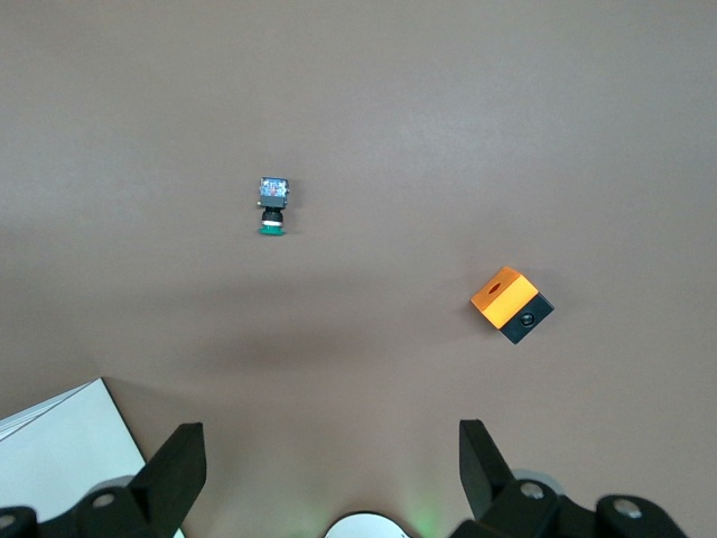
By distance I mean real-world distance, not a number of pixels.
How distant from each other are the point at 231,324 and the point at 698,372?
71.0 cm

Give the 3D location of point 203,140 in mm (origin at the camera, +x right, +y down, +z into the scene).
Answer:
(-226, -186, 618)

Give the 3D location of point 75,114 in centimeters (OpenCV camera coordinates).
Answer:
(-41.1, -22.5, 61.8)

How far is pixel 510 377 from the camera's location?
659mm

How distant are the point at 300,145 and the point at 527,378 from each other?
1.585 feet

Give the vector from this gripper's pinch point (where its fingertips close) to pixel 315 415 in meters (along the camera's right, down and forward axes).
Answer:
(-0.061, 0.168, 0.519)

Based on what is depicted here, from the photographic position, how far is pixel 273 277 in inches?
25.48

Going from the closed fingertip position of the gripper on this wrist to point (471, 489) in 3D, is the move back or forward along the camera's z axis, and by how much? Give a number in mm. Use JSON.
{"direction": "back", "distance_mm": 33}

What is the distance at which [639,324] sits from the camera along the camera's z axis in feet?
2.09

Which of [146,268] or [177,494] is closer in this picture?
[177,494]

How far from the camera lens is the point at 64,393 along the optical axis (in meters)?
0.68

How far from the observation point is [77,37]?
600 mm

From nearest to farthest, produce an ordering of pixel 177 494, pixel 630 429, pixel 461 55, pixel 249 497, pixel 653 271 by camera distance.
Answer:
pixel 177 494
pixel 461 55
pixel 653 271
pixel 630 429
pixel 249 497

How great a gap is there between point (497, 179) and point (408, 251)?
0.529 ft

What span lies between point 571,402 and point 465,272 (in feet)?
0.87

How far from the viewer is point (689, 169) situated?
0.60m

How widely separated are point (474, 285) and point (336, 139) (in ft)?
0.95

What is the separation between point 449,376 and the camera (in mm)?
663

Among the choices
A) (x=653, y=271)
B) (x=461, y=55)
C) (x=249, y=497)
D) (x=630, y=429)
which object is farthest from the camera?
(x=249, y=497)

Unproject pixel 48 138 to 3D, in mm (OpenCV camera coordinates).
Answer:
(-455, -193, 625)

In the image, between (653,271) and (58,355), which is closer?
(653,271)

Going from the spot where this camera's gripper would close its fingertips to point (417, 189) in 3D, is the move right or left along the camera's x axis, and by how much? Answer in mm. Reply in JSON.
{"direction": "right", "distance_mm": 91}

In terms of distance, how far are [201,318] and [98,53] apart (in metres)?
0.40

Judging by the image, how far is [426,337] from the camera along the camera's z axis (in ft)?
2.15

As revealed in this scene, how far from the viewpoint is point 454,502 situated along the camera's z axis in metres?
0.70

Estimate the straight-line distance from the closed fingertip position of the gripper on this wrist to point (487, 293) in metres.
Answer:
0.48
